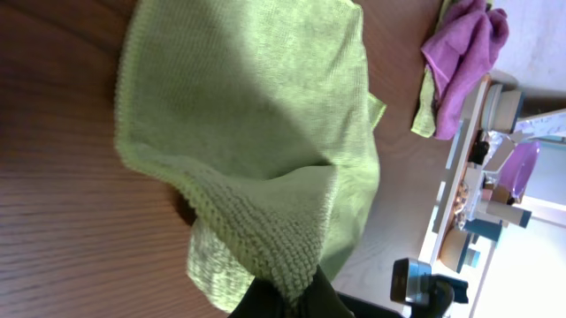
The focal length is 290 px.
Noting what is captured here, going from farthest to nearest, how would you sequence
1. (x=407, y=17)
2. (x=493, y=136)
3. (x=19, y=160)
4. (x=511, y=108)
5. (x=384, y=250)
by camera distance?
(x=493, y=136)
(x=511, y=108)
(x=384, y=250)
(x=407, y=17)
(x=19, y=160)

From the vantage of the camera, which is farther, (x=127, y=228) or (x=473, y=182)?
(x=473, y=182)

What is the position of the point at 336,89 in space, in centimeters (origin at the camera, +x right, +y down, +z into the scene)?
(4.1, -5.6, 22.9)

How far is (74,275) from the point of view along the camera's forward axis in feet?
0.405

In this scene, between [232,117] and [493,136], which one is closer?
[232,117]

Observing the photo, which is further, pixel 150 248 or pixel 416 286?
pixel 416 286

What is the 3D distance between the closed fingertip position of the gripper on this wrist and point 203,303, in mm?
124

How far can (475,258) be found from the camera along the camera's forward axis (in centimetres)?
122.2

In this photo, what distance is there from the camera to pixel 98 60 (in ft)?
0.363

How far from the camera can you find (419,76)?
1.384 feet

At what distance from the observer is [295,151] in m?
0.210

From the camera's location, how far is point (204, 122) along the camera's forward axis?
0.497 feet

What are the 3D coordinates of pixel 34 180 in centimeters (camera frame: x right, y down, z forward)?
(-9.2, 0.8, 10.4)

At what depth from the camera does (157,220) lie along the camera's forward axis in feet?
0.486

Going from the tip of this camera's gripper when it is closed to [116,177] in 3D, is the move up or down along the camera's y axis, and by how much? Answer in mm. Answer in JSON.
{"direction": "up", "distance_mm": 26}

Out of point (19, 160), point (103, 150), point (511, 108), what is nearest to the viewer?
point (19, 160)

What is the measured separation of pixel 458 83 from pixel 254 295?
0.478 meters

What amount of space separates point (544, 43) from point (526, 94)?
0.509m

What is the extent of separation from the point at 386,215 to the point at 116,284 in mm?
409

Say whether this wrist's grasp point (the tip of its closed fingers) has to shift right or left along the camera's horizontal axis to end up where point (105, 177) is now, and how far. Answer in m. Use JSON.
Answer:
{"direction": "left", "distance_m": 0.077}

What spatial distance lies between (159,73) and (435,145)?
2.064 ft

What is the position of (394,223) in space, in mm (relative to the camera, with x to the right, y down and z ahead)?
(199, 116, 521)

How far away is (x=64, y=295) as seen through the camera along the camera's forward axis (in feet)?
0.401

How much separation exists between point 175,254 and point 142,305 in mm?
30

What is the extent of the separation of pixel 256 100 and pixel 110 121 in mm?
81

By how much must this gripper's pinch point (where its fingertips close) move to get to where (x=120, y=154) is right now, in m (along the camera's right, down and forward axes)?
(-0.070, -0.036, 0.028)

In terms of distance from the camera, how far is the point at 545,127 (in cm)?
132.4
